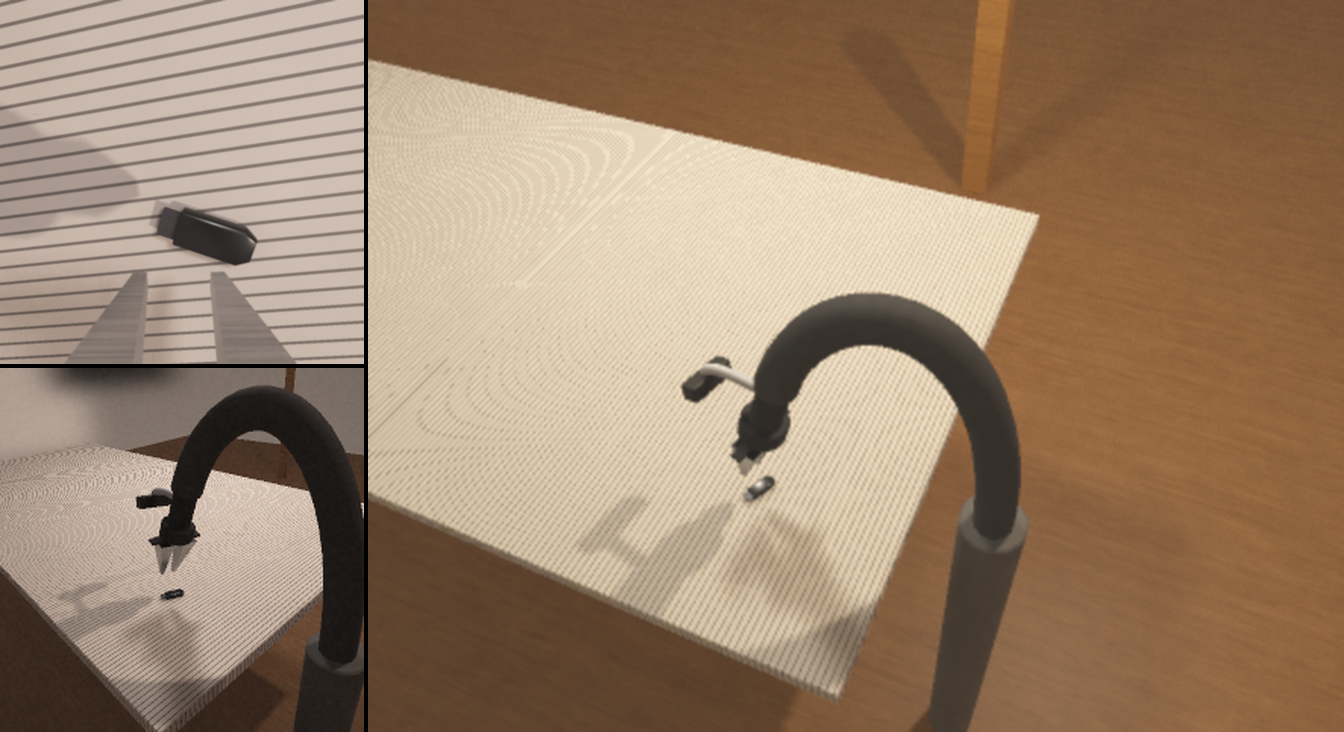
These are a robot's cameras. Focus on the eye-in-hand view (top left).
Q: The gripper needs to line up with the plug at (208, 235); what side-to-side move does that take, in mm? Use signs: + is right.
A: 14
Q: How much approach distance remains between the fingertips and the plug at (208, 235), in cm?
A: 4.6
